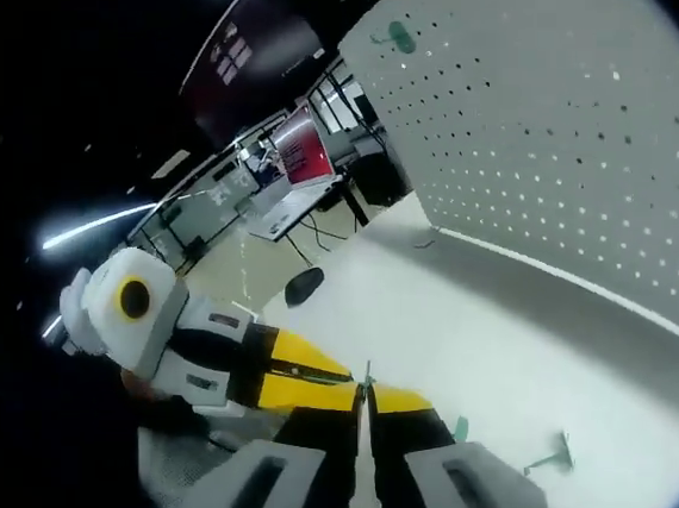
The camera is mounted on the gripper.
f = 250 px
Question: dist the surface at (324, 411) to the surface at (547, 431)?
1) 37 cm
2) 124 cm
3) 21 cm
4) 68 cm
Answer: 3

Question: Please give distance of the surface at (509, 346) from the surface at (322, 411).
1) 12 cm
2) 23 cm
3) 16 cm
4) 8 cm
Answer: 2

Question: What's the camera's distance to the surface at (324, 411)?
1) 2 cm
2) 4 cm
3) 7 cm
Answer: 3

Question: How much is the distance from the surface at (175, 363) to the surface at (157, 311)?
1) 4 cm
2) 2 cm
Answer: 1

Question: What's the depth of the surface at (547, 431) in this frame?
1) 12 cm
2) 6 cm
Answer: 1

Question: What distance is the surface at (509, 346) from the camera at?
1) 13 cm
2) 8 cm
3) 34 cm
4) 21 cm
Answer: 4

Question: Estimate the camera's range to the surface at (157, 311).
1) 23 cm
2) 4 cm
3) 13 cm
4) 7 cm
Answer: 3

